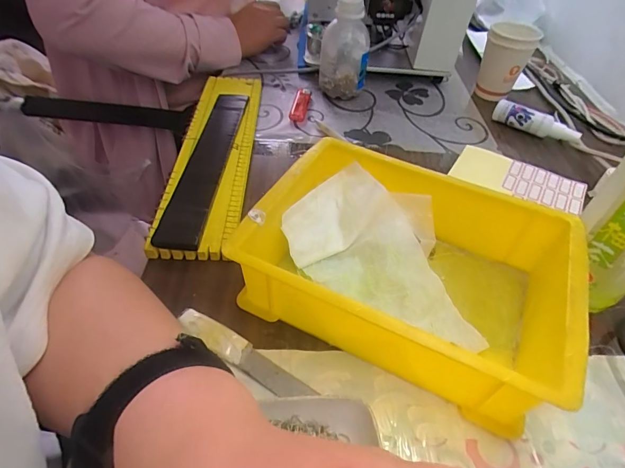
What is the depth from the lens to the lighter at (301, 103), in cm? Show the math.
Opposite edges: (306, 88), (294, 122)
True size across the line of sight: about 5.3 cm
Apparent size = sqrt((306 - 294)^2 + (122 - 88)^2) = 36 px
Focal length: about 390 px
Depth = focal length * true size / apparent size = 390 * 5.3 / 36 = 57.4 cm
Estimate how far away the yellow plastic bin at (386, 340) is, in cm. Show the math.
Opposite edges: (231, 234), (581, 405)
True size across the line of sight: about 32.2 cm
Apparent size = sqrt((581 - 231)^2 + (405 - 234)^2) = 390 px
Depth = focal length * true size / apparent size = 390 * 32.2 / 390 = 32.2 cm
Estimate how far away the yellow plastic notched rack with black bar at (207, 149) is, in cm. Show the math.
Opposite edges: (250, 78), (181, 260)
True size across the line of sight: about 23.6 cm
Apparent size = sqrt((250 - 181)^2 + (260 - 78)^2) = 195 px
Depth = focal length * true size / apparent size = 390 * 23.6 / 195 = 47.2 cm
